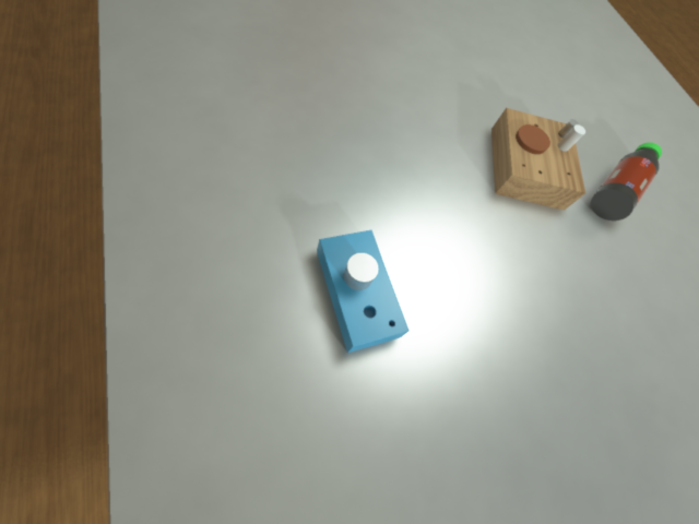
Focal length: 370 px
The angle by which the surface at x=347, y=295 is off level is 0 deg.
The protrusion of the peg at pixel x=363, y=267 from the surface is 2.1cm.
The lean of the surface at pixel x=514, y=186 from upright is 0 deg.
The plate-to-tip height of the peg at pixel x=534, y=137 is 0.7cm.
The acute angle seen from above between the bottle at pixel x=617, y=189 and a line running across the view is 46 deg.
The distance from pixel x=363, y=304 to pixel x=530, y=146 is 28.8cm.
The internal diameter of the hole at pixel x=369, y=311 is 1.2cm.
